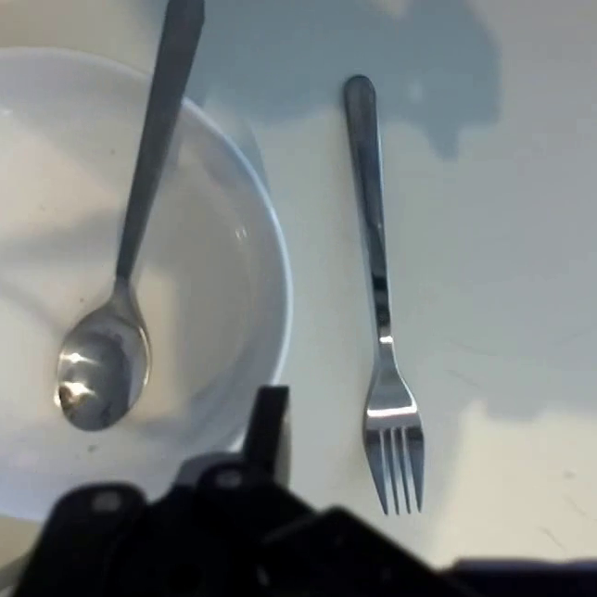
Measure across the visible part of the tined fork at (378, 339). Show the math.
Physical size: about 19.7 cm
Edges: (343, 84), (403, 513)
Size in pixels = sqrt((403 - 343)^2 + (513 - 84)^2) = 433 px
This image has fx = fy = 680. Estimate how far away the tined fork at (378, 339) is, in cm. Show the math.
Depth = focal length * physical size / size in pixels = 680 * 19.7 / 433 = 30.9 cm
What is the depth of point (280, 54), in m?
0.29
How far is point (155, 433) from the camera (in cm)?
29.3
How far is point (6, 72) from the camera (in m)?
0.24
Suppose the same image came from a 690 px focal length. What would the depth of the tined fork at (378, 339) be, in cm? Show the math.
Depth = focal length * physical size / size in pixels = 690 * 19.7 / 433 = 31.4 cm
